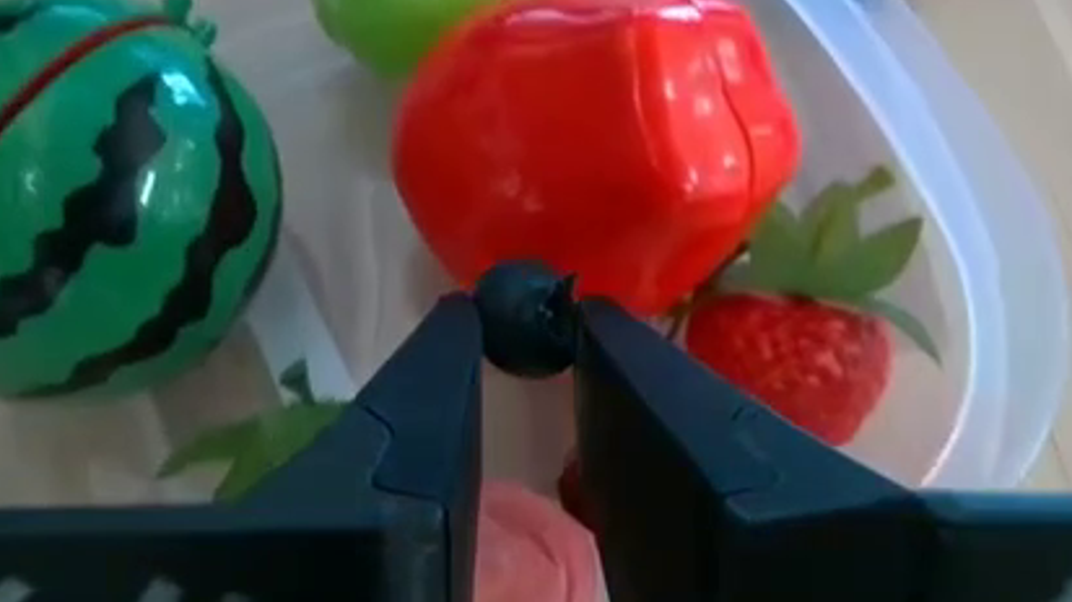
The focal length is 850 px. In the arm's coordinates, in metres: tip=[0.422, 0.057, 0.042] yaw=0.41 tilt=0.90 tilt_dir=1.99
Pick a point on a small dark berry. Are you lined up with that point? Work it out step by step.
Small dark berry: pixel (523, 315)
Where the gripper would land, going straight down: (538, 335)
Offset right in the image ≈ -0.002 m
Offset up in the image ≈ 0.001 m
Image right, in the arm's axes = (cos(yaw), sin(yaw)) = (cos(0.41), sin(0.41)) = (0.917, 0.399)
Image up, in the arm's axes = (-sin(yaw), cos(yaw)) = (-0.399, 0.917)
Move = offset right · image right + offset up · image up = -0.002 · (0.917, 0.399) + 0.001 · (-0.399, 0.917) = (-0.002, 0.000) m
Goal = tip + move = (0.422, 0.057) + (-0.002, 0.000) = (0.420, 0.057) m
Length of the move = √((-0.002)² + 0.000²) = 0.002 m
Lined up (within 0.02 m)? 0.002 < 0.02, so yes
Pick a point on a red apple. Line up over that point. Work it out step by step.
Red apple: pixel (595, 146)
Where the gripper would land, going straight down: (538, 335)
Offset right in the image ≈ 0.008 m
Offset up in the image ≈ 0.021 m
Image right, in the arm's axes = (cos(yaw), sin(yaw)) = (cos(0.41), sin(0.41)) = (0.917, 0.399)
Image up, in the arm's axes = (-sin(yaw), cos(yaw)) = (-0.399, 0.917)
Move = offset right · image right + offset up · image up = 0.008 · (0.917, 0.399) + 0.021 · (-0.399, 0.917) = (-0.001, 0.022) m
Goal = tip + move = (0.422, 0.057) + (-0.001, 0.022) = (0.421, 0.079) m
Length of the move = √((-0.001)² + 0.022²) = 0.022 m
Lined up before the move (within 0.02 m)? 0.022 ≥ 0.02, so no
